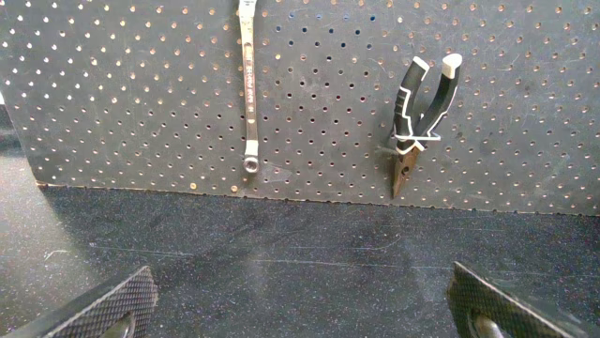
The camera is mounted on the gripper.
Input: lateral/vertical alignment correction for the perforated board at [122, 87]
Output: 20.3 centimetres to the left, then 0.7 centimetres up
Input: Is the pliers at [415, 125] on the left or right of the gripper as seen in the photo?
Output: Right
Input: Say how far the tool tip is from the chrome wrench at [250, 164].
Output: 27.2 centimetres
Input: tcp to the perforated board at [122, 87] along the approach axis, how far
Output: 25.1 centimetres
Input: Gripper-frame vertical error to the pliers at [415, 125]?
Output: 2.8 centimetres down
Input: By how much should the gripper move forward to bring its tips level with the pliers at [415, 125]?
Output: 24.7 centimetres
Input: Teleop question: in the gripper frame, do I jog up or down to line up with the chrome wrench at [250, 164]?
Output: Down
